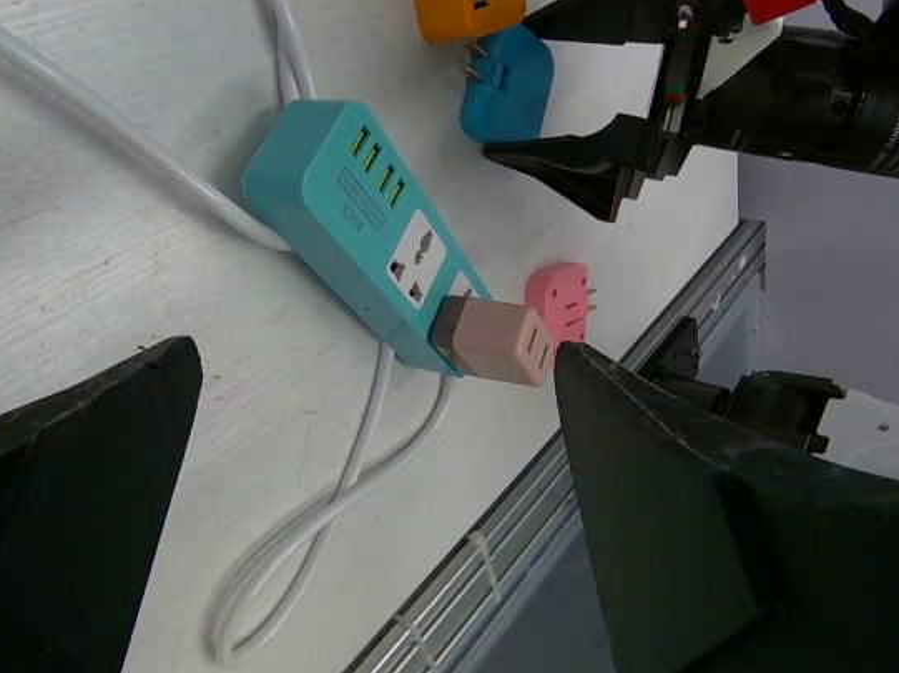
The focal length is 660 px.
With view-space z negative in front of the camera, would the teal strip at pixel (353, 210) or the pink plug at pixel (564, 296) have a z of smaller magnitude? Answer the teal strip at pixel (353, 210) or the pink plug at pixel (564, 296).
the teal strip
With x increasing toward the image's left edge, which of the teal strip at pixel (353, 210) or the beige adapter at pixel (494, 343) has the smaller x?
the beige adapter
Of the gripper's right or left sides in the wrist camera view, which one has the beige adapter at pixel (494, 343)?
right
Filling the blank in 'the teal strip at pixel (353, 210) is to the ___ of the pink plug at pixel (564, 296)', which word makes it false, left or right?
right
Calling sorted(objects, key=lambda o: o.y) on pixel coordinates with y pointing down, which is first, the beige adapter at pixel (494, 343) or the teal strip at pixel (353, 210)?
the teal strip
